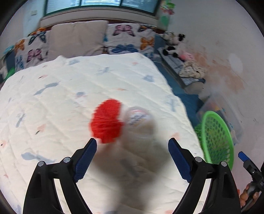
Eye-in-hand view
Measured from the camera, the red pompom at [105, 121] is 15.0 centimeters away.
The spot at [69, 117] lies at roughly 19.0 centimeters from the camera.
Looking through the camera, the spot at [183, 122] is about 25.6 centimeters away.
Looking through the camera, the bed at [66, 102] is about 20.9 centimeters away.
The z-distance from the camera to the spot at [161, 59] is 114.2 centimeters.
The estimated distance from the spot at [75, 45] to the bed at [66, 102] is 81.6 centimeters.
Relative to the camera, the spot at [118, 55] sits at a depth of 39.6 centimeters.
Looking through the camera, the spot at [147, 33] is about 82.6 centimeters away.
